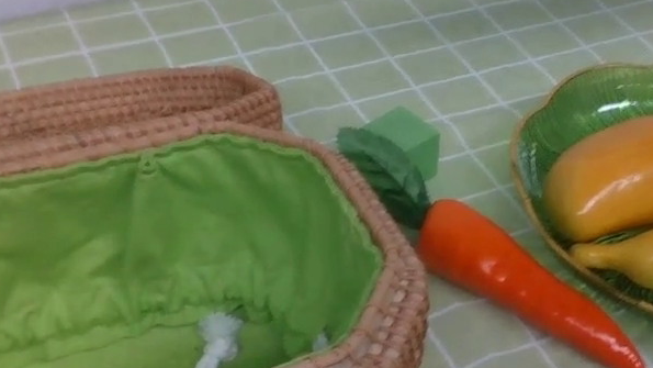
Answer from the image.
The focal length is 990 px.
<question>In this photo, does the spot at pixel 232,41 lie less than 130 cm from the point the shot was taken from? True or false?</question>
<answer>true</answer>
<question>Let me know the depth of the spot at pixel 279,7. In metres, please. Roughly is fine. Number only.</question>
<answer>0.78</answer>
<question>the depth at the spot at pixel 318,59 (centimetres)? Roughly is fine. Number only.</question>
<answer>73</answer>
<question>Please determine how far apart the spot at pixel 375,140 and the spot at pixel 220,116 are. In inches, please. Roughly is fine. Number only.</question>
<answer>4</answer>
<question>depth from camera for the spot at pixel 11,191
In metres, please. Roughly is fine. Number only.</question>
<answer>0.42</answer>
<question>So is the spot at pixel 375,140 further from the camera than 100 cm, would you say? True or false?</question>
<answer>false</answer>
